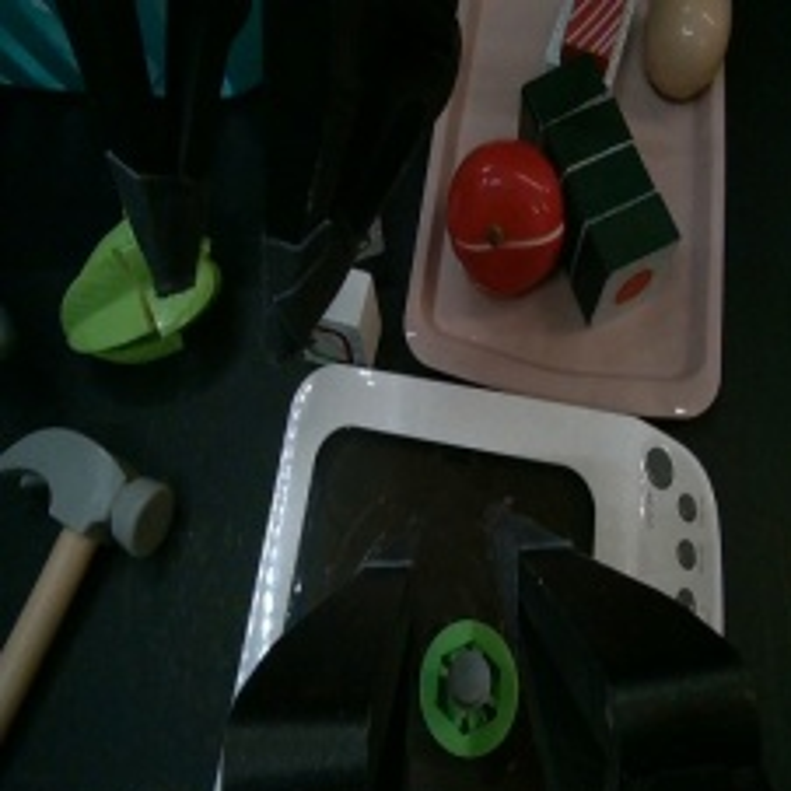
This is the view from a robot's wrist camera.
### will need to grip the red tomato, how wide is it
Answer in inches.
2.1 in

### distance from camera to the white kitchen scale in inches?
8.6 in

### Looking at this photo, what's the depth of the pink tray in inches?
10.7 in

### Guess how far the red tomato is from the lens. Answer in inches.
9.4 in

